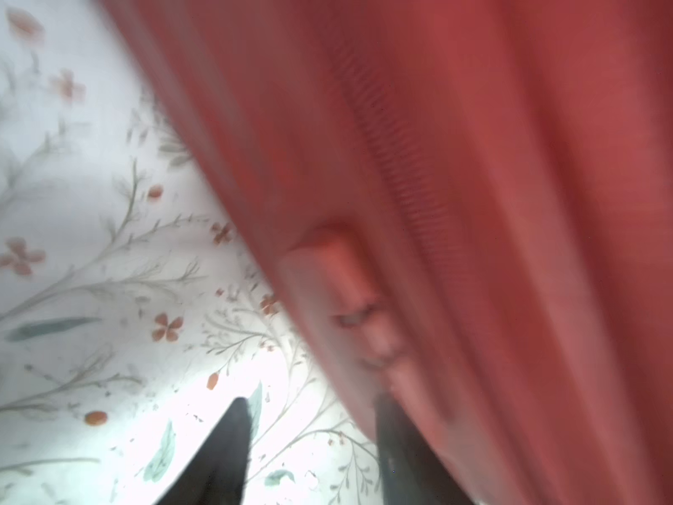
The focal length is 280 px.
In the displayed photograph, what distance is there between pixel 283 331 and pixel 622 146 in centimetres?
15.5

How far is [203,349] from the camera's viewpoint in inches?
5.49

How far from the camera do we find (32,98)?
111 mm

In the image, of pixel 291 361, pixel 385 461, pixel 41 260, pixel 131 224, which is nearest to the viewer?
pixel 385 461

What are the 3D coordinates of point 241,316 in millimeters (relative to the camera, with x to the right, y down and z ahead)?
(-53, 33, 154)

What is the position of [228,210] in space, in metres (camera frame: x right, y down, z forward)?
(-0.060, -0.022, 0.153)

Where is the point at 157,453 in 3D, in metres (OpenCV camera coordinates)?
(-0.080, 0.084, 0.122)

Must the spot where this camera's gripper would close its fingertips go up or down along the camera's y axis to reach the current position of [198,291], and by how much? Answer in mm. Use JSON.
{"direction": "up", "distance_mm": 31}

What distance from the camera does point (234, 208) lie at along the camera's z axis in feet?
0.489

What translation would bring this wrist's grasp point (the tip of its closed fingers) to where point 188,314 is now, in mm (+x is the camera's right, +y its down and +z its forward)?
(-69, -21, 41)

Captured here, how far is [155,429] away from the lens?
0.403 feet

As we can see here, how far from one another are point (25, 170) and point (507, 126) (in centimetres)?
16.7

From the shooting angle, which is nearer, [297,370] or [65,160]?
[65,160]

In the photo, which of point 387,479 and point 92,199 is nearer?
point 387,479

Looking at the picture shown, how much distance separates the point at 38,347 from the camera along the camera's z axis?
10.3 cm

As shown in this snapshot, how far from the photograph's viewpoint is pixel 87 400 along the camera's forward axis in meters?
0.110

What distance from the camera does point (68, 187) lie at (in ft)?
0.375

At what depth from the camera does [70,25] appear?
0.123 meters

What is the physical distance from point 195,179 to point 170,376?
9.3cm

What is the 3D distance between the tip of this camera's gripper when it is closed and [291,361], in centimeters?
7.8

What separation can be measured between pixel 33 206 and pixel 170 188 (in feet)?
0.169

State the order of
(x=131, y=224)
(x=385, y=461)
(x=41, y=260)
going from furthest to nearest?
1. (x=131, y=224)
2. (x=41, y=260)
3. (x=385, y=461)

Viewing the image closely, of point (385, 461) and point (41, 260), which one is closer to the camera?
point (385, 461)

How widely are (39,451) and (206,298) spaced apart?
78 mm

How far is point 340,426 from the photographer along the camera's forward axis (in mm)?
185

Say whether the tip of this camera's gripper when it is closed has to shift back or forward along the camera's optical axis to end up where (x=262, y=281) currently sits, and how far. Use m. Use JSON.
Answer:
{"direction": "forward", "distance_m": 0.068}

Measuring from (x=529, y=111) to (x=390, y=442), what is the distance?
81mm
